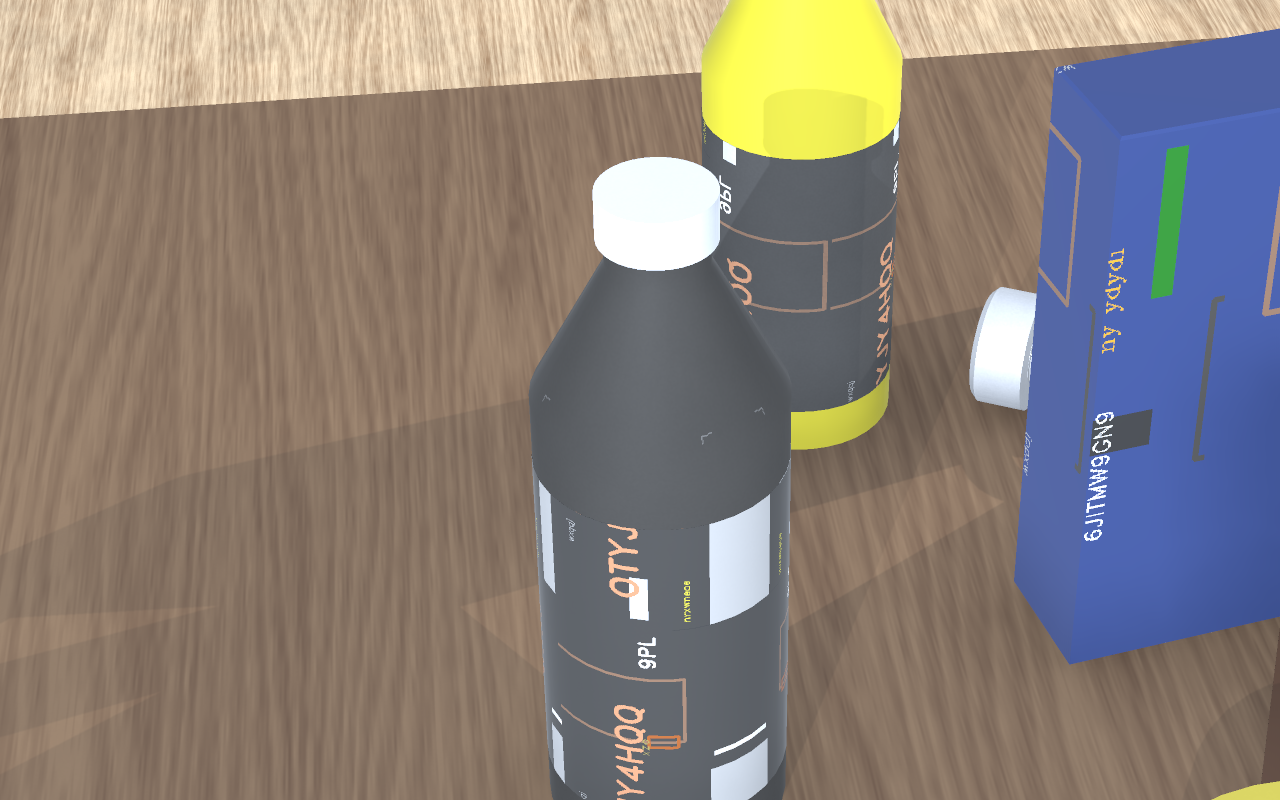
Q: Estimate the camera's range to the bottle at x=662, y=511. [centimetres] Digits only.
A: 64.5
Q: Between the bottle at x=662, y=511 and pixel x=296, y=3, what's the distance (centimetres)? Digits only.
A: 221.5
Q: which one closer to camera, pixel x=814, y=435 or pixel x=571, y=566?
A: pixel x=571, y=566
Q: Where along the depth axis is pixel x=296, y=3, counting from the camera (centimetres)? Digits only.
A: 278.6
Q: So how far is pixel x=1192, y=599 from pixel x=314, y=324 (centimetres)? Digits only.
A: 32.3
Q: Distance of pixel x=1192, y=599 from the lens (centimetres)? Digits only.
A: 77.2
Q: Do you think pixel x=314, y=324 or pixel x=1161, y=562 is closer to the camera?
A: pixel x=1161, y=562
